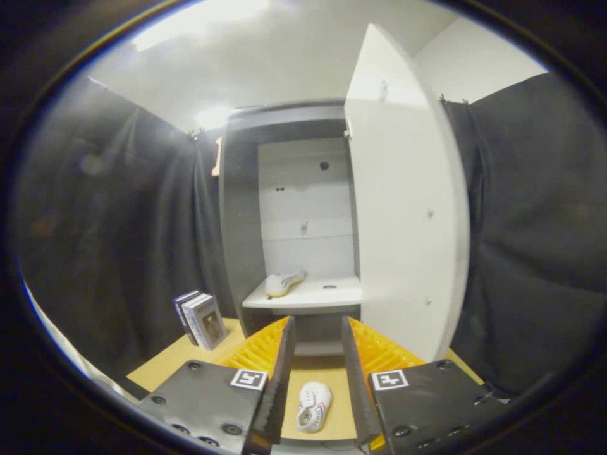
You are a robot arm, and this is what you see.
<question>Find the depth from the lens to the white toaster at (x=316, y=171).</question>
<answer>White toaster not visible</answer>
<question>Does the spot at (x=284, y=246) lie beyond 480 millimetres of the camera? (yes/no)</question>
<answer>Yes</answer>
